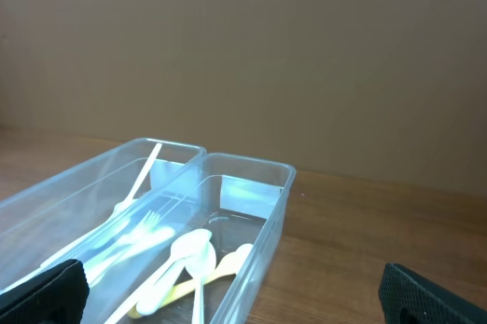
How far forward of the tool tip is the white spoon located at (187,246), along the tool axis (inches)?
Around 8.8 inches forward.

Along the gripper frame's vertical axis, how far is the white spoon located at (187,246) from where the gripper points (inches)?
Shift 6.7 inches down.

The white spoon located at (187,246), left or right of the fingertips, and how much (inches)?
2.3 inches left, approximately.

